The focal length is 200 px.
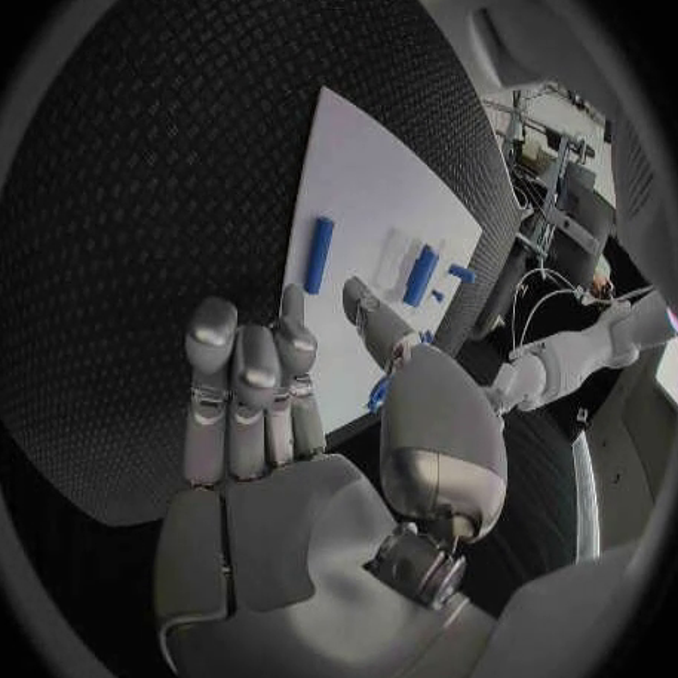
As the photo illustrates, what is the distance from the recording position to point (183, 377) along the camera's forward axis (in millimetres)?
146

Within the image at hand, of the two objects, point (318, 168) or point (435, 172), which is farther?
point (435, 172)

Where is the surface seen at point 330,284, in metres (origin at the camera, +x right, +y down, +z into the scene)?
(-0.008, -0.042, 0.189)

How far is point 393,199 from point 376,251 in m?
0.047

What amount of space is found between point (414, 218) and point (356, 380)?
0.705ft

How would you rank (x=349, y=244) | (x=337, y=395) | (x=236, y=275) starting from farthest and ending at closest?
(x=337, y=395) → (x=349, y=244) → (x=236, y=275)

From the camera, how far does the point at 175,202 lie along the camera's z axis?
8.5 centimetres

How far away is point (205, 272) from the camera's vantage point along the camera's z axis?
120mm

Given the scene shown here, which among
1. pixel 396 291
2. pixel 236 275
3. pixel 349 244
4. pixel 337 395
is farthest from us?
pixel 337 395

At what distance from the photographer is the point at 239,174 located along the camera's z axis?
10.1cm

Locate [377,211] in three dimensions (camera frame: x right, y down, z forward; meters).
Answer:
(0.038, -0.097, 0.175)

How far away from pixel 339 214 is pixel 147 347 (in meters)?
0.181

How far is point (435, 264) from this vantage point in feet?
0.715

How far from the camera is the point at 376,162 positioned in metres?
0.146

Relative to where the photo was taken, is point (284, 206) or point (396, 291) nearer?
point (284, 206)

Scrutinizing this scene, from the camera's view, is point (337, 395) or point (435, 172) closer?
point (435, 172)

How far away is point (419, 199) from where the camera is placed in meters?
0.196

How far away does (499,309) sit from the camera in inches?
51.06

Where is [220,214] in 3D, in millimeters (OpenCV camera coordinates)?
(-77, -67, 107)

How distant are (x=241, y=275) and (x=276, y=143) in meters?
0.081

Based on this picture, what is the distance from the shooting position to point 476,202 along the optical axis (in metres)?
0.276

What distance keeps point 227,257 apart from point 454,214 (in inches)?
11.71

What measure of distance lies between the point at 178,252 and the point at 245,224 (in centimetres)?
4.9
